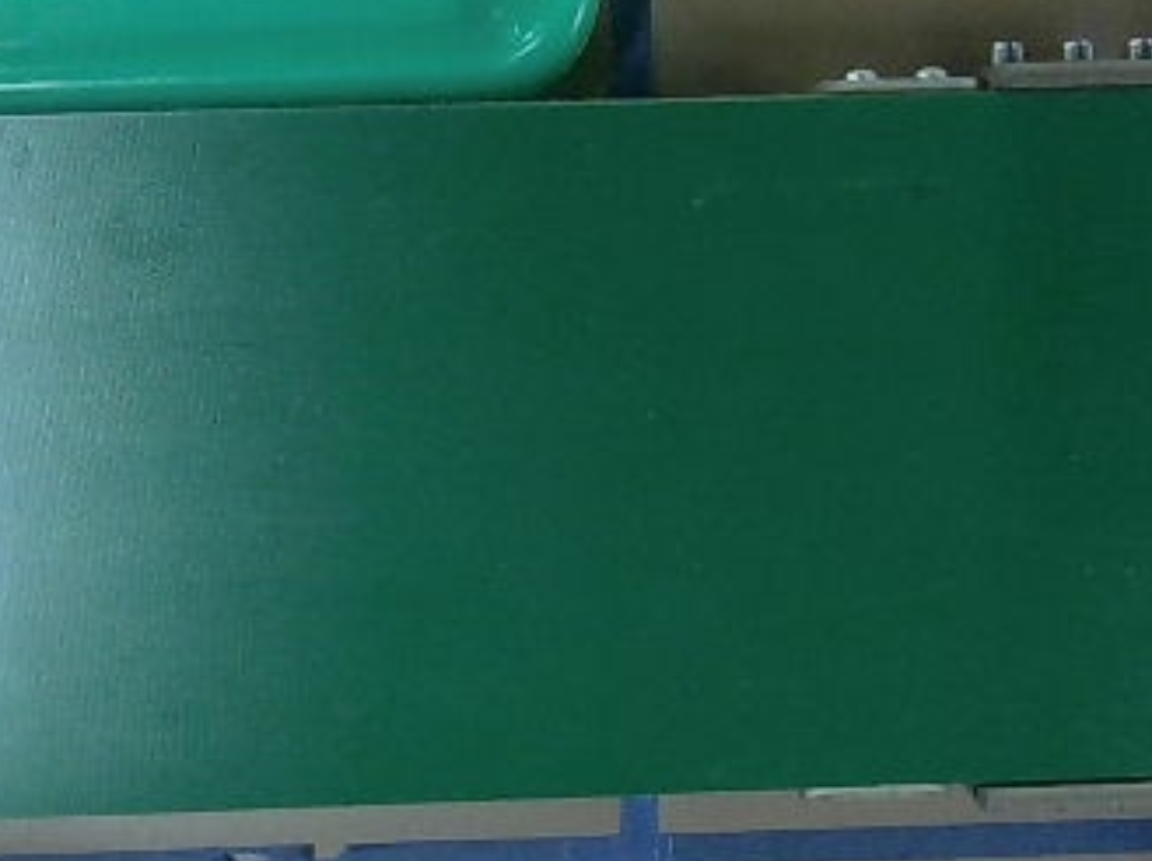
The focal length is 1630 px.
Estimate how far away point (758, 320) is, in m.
0.341
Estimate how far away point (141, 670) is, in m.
0.352
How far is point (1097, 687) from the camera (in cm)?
35.9
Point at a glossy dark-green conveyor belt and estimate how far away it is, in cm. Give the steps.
Position in the image: (474, 449)
Edge pixels: (412, 110), (434, 795)
Size in the image = √((434 - 412)² + (795 - 110)²) = 685 px
Physical size ≈ 14.6 cm
Distance = focal length · physical size / size in the image = 1630 · 14.6 / 685 = 34.7 cm
